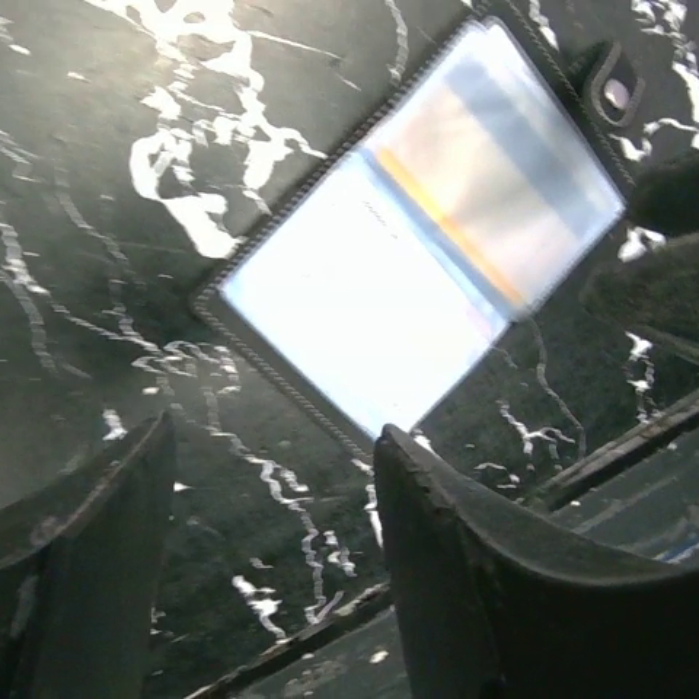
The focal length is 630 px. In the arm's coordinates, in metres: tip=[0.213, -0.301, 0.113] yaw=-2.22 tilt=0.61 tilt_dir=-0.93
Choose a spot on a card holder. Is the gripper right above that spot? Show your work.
Card holder: at (494, 207)
Spot straight below the gripper: (226, 330)
Gap right in the image ≈ 0.100 m
Gap up in the image ≈ 0.046 m
Image right, in the arm's axes = (cos(yaw), sin(yaw)) = (cos(-2.22), sin(-2.22)) = (-0.605, -0.797)
Image up, in the arm's axes = (-sin(yaw), cos(yaw)) = (0.797, -0.605)
Move = gap right × image right + gap up × image up = 0.100 × (-0.605, -0.797) + 0.046 × (0.797, -0.605) = (-0.024, -0.108) m
New position = tip + move = (0.213, -0.301) + (-0.024, -0.108) = (0.189, -0.409) m
Length of the move = √((-0.024)² + (-0.108)²) = 0.111 m
Lined up (within 0.02 m)? 0.111 ≥ 0.02, so no
